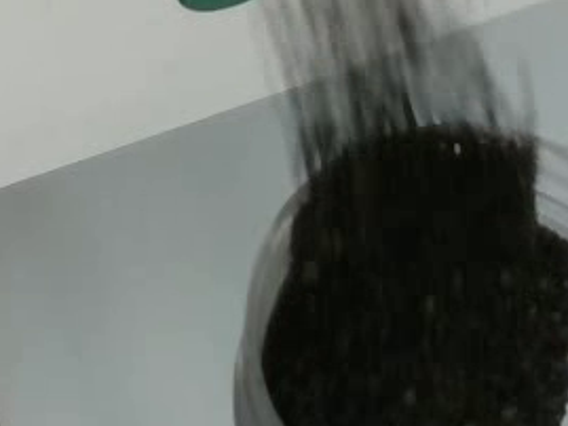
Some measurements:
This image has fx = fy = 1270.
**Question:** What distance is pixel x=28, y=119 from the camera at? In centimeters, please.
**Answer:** Its depth is about 78.5 centimeters.

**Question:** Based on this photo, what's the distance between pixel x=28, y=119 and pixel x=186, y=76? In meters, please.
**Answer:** approx 0.102 meters

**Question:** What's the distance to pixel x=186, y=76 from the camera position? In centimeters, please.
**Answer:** 81.1 centimeters or so.

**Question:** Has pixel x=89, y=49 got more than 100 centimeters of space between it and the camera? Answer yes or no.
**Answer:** no

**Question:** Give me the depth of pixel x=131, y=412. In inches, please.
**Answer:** 44.9 inches, roughly.

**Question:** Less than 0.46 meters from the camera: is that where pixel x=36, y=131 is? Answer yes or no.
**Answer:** no

